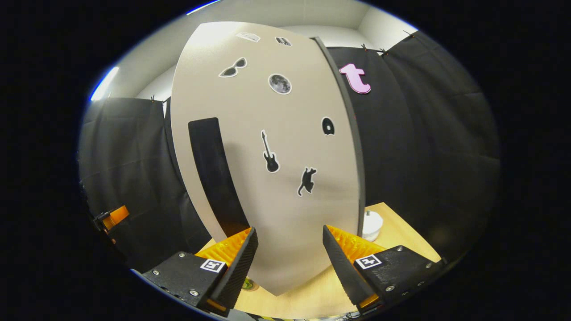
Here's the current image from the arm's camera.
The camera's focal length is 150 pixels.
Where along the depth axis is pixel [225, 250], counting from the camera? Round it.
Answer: ~9cm
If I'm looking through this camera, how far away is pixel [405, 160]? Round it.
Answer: ~82cm
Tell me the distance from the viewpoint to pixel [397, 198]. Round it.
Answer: ~87cm
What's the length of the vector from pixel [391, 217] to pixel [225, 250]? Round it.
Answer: ~90cm
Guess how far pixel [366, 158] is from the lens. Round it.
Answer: ~92cm
